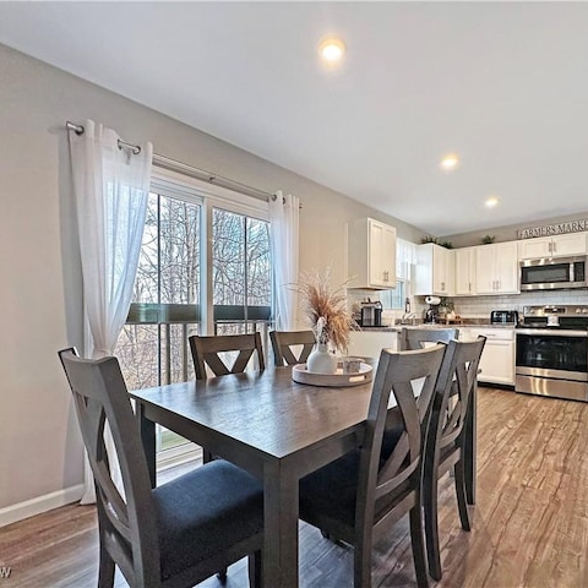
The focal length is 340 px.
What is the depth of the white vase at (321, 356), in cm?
172.0
